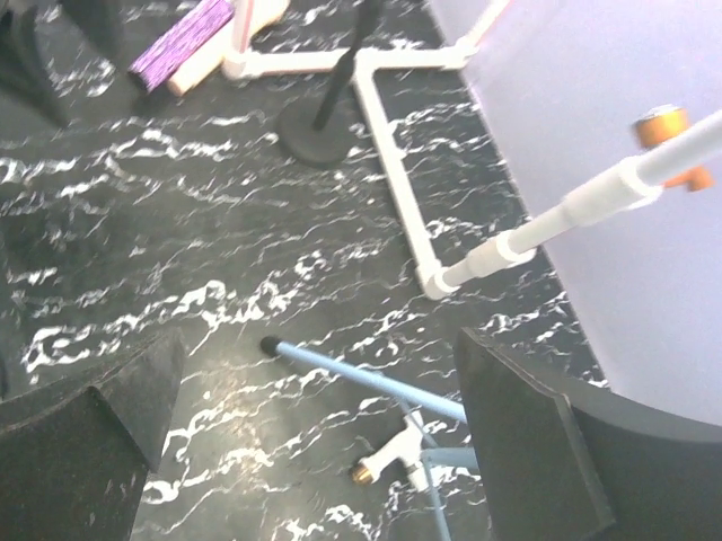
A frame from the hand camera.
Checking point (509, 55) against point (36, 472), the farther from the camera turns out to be point (509, 55).
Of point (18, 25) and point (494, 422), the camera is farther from point (18, 25).
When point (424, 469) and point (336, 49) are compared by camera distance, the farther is point (336, 49).
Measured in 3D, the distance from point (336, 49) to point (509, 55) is 10.3 inches.
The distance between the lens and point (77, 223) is 21.0 inches.
